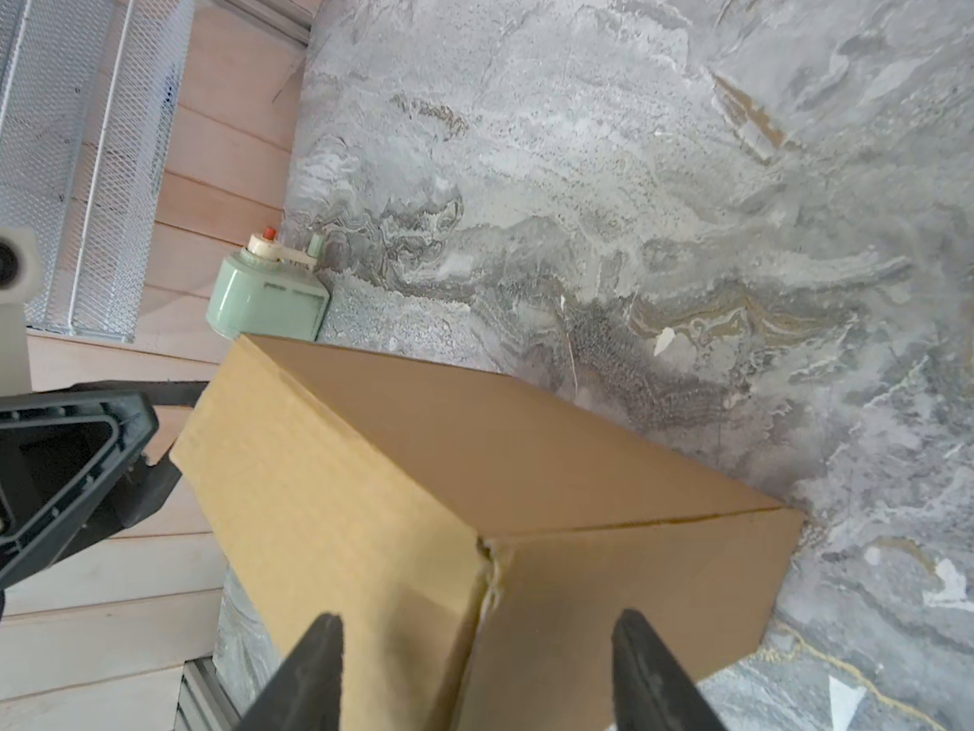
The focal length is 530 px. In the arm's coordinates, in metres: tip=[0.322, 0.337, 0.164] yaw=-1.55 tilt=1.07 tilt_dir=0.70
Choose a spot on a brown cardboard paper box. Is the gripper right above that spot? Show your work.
Brown cardboard paper box: at (409, 464)
Going straight down, the gripper lands at: (468, 641)
Error right in the image ≈ -0.016 m
Error up in the image ≈ 0.029 m
Image right, in the arm's axes = (cos(yaw), sin(yaw)) = (cos(-1.55), sin(-1.55)) = (0.021, -1.000)
Image up, in the arm's axes = (-sin(yaw), cos(yaw)) = (1.000, 0.021)
Move = error right × image right + error up × image up = -0.016 × (0.021, -1.000) + 0.029 × (1.000, 0.021) = (0.029, 0.017) m
Target = tip + move = (0.322, 0.337) + (0.029, 0.017) = (0.351, 0.354) m
Distance to move = √(0.029² + 0.017²) = 0.034 m
Lined up (within 0.02 m)? 0.034 ≥ 0.02, so no
